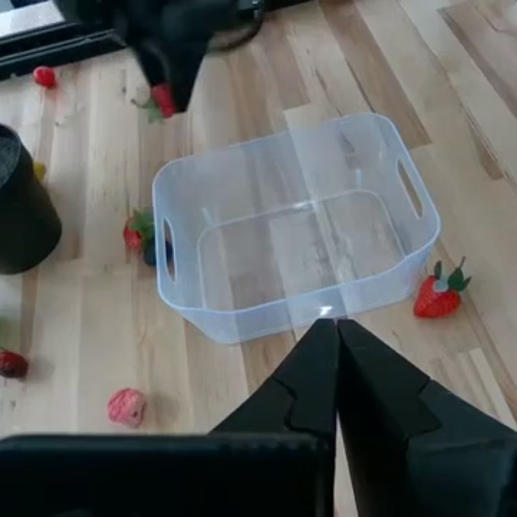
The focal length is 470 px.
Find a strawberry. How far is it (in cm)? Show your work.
Pixel: (438, 292)
Opposite edges: (426, 280), (460, 295)
Size in the image = sqrt((460 - 426)^2 + (295 - 280)^2) = 37 px
True size ≈ 2.7 cm
Distance = focal length * true size / size in the image = 470 * 2.7 / 37 = 34.3 cm
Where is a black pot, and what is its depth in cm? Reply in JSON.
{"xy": [5, 236], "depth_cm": 38.5}
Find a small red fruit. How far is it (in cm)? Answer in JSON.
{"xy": [43, 73], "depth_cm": 56.9}
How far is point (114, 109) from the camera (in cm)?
54.2
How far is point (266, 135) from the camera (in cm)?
48.5
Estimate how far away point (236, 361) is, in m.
0.357
